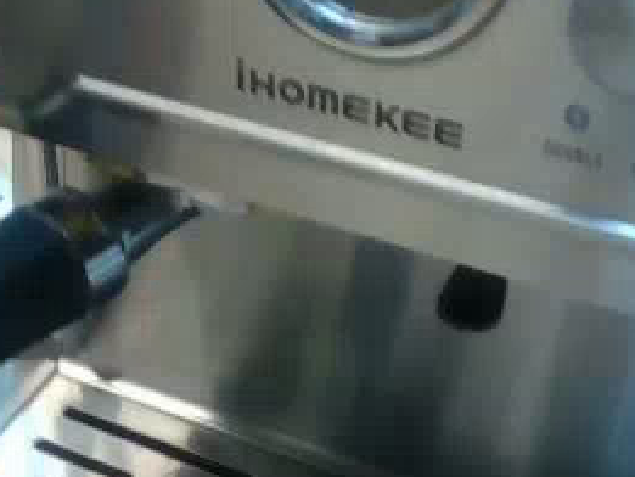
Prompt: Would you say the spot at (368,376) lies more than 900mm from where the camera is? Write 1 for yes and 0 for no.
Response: 0

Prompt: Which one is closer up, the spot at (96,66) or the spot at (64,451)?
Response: the spot at (96,66)

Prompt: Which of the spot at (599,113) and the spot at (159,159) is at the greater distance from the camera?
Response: the spot at (159,159)

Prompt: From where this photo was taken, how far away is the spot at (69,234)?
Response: 297mm

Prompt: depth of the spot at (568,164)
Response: 225mm

